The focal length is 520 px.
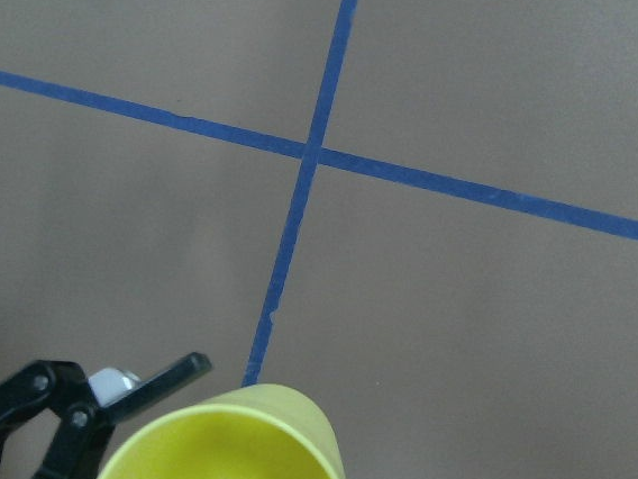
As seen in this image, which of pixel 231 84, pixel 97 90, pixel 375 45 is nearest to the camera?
pixel 375 45

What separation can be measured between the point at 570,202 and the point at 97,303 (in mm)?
309

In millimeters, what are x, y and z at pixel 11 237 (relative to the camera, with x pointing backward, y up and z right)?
(-379, 1, -229)

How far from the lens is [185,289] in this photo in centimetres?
34.3

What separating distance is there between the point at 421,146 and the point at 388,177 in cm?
2.6

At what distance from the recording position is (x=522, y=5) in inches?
11.47

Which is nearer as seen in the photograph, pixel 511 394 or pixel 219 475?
pixel 219 475

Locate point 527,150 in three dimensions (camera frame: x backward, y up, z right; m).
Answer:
(-0.291, 0.049, 0.115)

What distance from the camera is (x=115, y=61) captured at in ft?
1.169

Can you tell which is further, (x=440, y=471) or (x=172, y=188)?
(x=172, y=188)

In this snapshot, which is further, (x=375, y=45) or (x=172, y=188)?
(x=172, y=188)

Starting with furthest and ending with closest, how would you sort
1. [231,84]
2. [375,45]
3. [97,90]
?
[97,90] > [231,84] > [375,45]

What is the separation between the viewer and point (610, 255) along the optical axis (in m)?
0.281

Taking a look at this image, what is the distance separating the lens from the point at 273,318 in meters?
0.328

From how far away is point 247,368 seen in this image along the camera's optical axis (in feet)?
1.090

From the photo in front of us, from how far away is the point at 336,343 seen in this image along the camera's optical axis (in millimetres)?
318

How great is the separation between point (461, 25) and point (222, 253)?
0.651 feet

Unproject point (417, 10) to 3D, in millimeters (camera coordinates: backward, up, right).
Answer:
(-305, 134, 57)

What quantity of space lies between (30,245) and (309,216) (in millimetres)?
214

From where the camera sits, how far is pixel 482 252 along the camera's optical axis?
0.973 ft

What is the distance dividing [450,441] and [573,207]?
14.8 centimetres

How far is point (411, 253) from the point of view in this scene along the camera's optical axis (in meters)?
0.306

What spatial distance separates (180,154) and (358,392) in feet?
0.630
